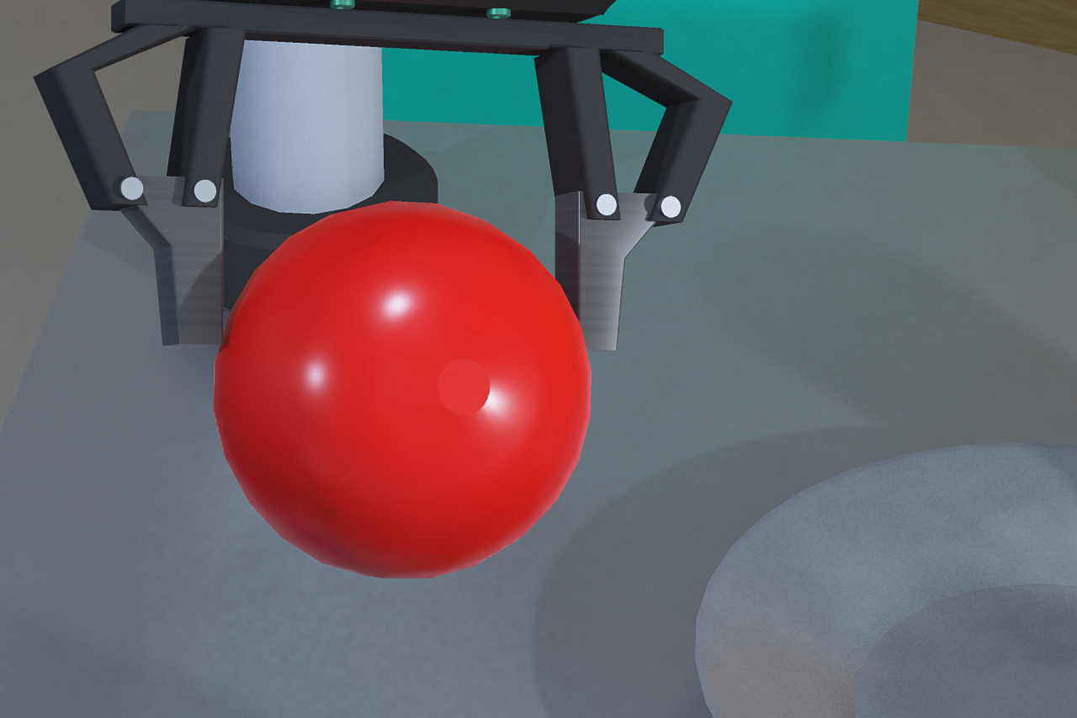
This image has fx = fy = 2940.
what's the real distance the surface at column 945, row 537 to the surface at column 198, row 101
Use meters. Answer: 0.363
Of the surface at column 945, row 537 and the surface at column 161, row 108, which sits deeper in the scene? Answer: surface at column 161, row 108
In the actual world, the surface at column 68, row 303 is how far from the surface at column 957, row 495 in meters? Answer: 0.320
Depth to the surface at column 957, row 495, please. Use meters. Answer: 0.891
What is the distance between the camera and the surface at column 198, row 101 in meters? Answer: 0.593
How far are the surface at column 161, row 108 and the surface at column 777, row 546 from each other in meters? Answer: 2.365
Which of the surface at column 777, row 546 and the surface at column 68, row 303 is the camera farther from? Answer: surface at column 68, row 303
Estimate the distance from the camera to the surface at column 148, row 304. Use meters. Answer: 1.014
